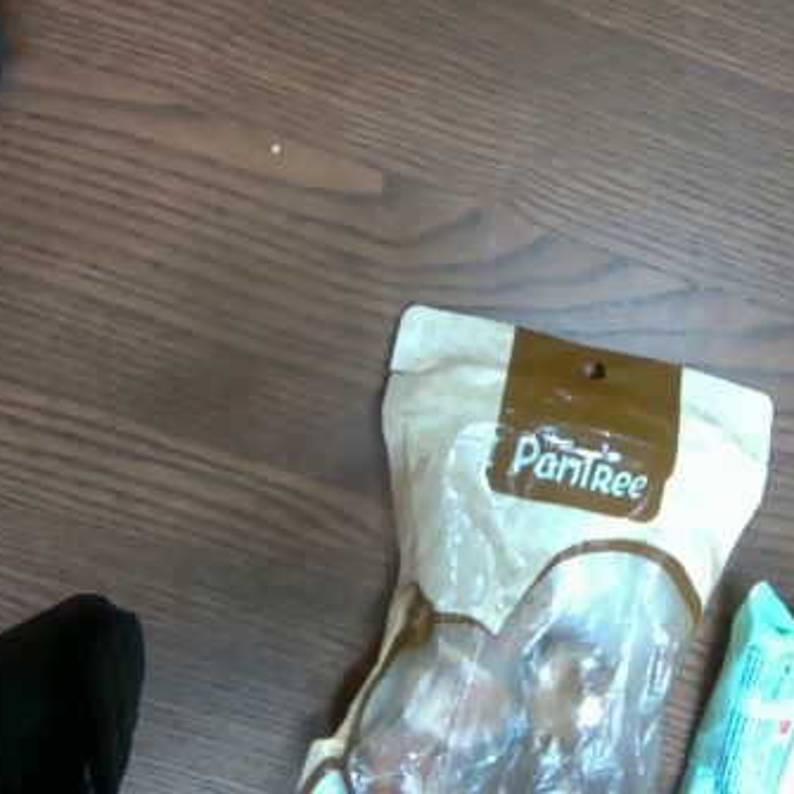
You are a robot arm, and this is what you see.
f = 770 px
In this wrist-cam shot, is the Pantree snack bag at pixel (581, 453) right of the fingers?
yep

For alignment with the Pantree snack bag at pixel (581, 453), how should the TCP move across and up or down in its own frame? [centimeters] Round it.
It's 3 centimeters right and 8 centimeters down.

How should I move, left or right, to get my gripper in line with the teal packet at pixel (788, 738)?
Right.

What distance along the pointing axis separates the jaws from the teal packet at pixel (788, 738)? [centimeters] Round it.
13 centimeters along the approach axis.

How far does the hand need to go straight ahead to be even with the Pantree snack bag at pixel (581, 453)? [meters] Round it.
0.17 meters more.

